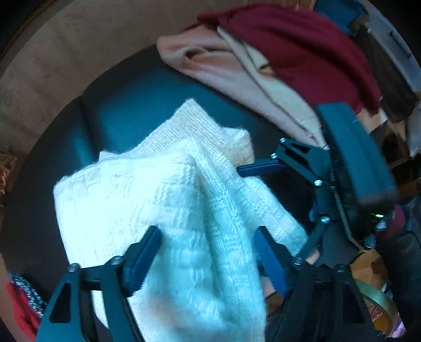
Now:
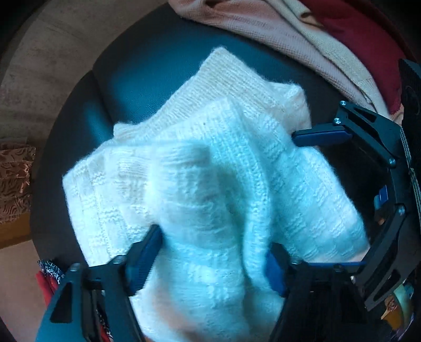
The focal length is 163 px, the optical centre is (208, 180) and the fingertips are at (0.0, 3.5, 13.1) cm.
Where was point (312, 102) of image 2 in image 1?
[257, 141]
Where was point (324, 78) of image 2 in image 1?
[270, 121]
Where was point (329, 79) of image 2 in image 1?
[274, 121]
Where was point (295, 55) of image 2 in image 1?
[248, 104]
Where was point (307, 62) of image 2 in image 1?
[257, 109]
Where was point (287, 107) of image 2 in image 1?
[234, 147]
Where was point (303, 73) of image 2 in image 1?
[253, 118]
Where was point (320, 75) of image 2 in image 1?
[267, 119]
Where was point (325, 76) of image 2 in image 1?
[271, 119]
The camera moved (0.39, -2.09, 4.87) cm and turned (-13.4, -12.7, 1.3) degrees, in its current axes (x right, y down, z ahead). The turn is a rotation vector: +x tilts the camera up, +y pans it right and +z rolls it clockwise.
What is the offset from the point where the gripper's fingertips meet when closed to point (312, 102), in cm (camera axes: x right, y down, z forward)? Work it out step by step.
Same point in image 1: (257, 141)
Lens distortion: too large to triangulate
Estimated depth ~ 16.7 cm
Right of the camera ~ 14.2 cm
Down from the camera ~ -10.6 cm
From the fingertips = (right, down, depth) - fingertips = (14.2, -10.6, 16.7) - (0.0, 3.5, 13.1) = (14.2, -14.1, 3.6) cm
If I closed now, would that point be between the fingertips? no
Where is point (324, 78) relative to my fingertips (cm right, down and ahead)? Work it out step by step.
Same point in image 1: (270, 121)
Lens distortion: too large to triangulate
Estimated depth ~ 15.7 cm
Right of the camera ~ 17.3 cm
Down from the camera ~ -15.3 cm
From the fingertips = (right, down, depth) - fingertips = (17.3, -15.3, 15.7) - (0.0, 3.5, 13.1) = (17.3, -18.8, 2.6) cm
If I closed now, would that point be between the fingertips? no
